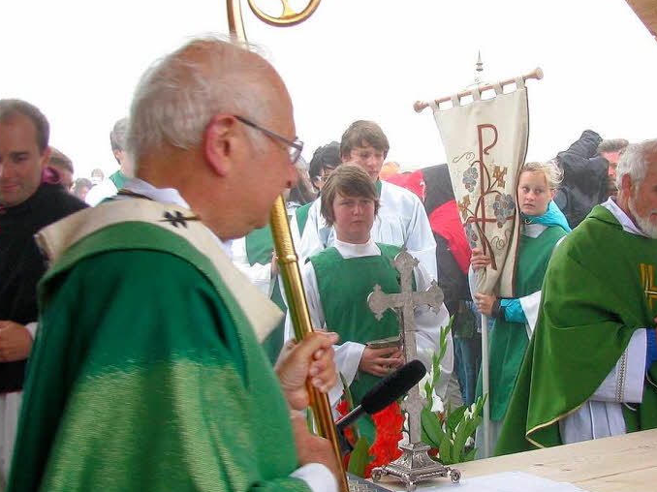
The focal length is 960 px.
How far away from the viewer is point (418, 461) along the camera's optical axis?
2.56 m

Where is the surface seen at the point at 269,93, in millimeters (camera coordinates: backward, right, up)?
(-1450, -89, 231)

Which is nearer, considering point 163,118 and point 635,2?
point 163,118

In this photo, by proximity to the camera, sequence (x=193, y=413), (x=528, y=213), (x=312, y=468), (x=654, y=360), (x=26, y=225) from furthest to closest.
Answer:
(x=528, y=213)
(x=654, y=360)
(x=26, y=225)
(x=312, y=468)
(x=193, y=413)

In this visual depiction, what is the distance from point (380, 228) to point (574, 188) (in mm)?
1845

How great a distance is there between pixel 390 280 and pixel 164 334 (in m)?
3.02

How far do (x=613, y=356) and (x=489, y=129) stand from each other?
1.42 meters

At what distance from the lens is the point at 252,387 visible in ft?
4.14

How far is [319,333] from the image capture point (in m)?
1.58

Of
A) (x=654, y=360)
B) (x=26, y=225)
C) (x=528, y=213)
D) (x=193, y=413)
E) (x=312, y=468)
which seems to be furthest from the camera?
(x=528, y=213)

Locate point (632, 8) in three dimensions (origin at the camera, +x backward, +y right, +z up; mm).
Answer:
(-4491, 1405, 1101)

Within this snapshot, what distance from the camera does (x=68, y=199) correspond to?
2.93 m

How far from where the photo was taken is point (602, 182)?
21.4 ft

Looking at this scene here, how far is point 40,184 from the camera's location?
2.91 metres

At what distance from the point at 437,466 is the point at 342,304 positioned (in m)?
1.63

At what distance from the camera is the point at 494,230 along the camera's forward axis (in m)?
4.77

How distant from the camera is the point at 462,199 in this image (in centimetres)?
489

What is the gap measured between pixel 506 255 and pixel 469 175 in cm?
44

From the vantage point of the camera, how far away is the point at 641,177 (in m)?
4.01

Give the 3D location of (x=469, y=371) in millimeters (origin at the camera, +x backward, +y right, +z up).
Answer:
(-5831, 854, -762)

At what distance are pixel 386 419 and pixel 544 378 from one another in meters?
1.47

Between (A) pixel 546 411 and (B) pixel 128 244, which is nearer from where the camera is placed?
(B) pixel 128 244

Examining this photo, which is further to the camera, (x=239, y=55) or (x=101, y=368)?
(x=239, y=55)
